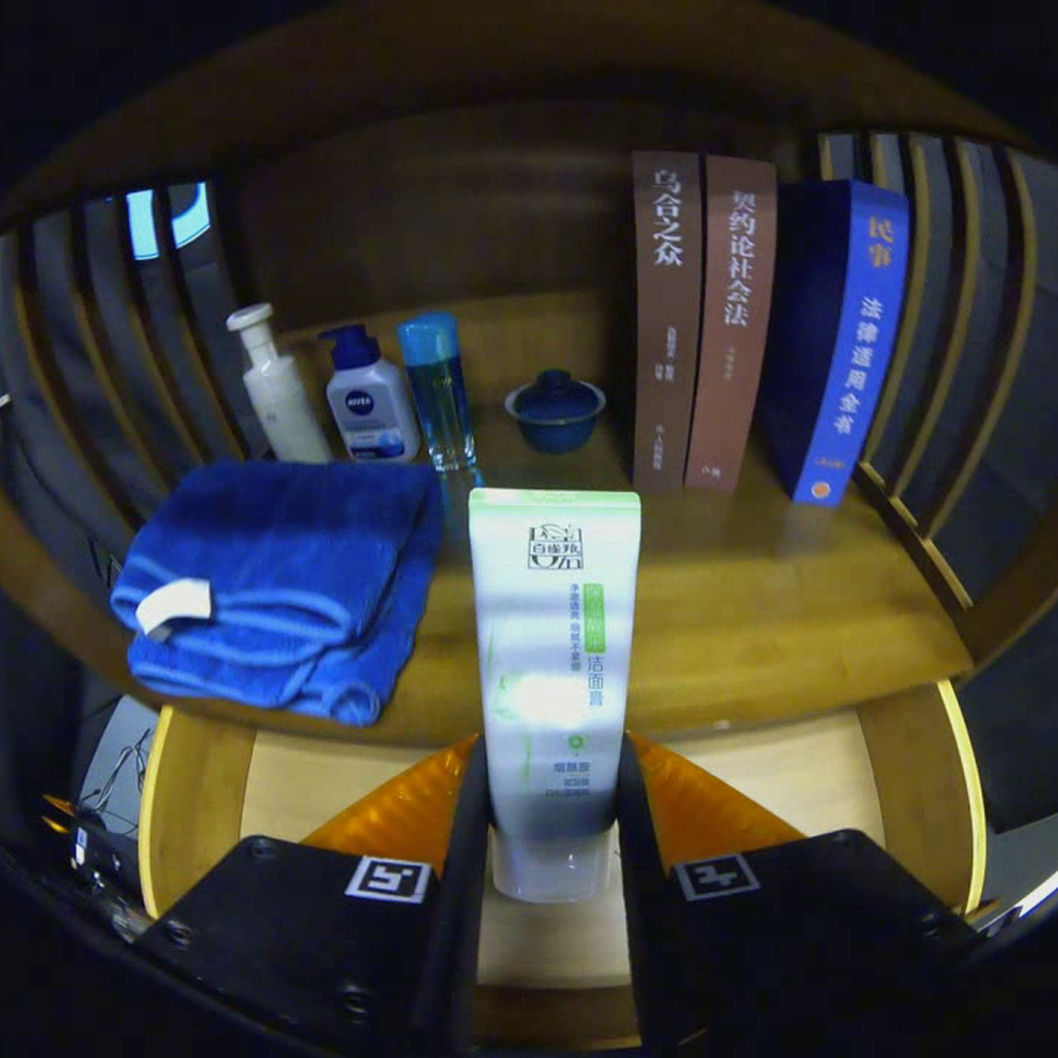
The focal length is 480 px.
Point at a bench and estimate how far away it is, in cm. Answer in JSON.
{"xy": [781, 617], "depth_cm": 21.6}
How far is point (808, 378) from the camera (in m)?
0.253
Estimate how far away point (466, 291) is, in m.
0.346
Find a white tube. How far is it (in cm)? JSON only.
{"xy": [553, 647], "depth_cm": 11.3}
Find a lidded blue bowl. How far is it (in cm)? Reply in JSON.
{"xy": [556, 409], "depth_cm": 31.0}
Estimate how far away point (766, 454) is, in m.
0.319
